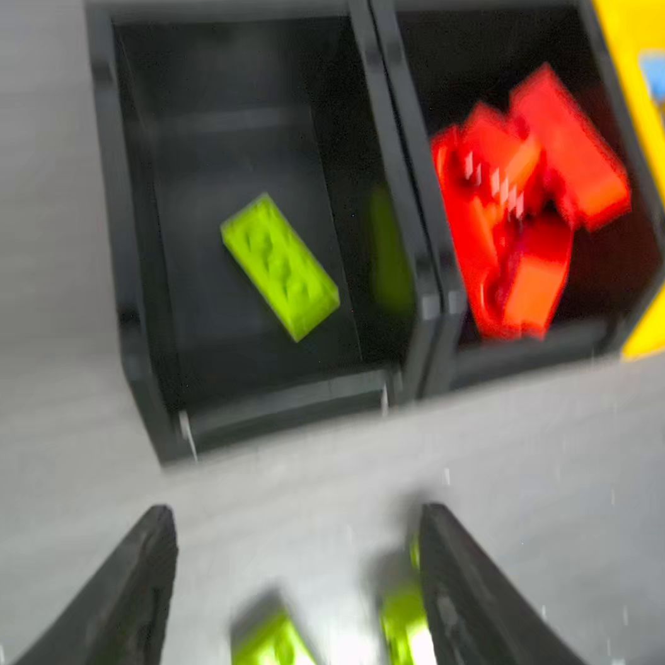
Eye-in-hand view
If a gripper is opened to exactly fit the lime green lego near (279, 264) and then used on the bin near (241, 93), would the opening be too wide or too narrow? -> Too narrow
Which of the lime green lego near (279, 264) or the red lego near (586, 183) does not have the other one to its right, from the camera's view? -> The red lego
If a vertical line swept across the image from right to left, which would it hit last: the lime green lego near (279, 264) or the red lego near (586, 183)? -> The lime green lego
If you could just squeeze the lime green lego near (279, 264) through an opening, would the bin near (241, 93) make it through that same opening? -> No
